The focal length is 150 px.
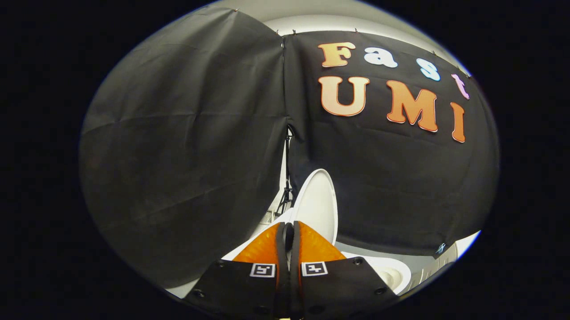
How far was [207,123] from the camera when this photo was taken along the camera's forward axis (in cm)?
57.6

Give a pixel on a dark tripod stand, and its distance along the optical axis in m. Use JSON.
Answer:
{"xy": [285, 195], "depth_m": 1.402}

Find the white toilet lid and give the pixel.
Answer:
(317,206)

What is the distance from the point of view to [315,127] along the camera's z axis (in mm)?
1097

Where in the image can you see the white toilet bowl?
(389, 273)

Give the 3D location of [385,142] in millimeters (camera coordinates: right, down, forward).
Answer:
(634, -177, 796)

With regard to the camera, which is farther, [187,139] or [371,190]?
[371,190]

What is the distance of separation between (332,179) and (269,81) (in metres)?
0.994

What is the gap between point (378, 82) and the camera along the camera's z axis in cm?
69.4

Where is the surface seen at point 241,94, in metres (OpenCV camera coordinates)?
(-0.277, -0.471, 0.717)

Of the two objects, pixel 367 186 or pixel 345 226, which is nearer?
pixel 367 186

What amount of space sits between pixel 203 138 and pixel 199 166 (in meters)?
0.151

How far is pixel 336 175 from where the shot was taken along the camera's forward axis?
1073 millimetres

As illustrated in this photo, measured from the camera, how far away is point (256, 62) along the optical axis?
73.3cm

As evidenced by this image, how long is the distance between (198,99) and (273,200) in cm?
110.7

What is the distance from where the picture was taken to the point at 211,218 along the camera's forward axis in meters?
0.665

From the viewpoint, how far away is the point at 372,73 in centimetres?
68.9

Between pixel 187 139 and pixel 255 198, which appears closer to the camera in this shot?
pixel 187 139

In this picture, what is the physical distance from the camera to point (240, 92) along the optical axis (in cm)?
70.5

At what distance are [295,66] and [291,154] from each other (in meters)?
0.937
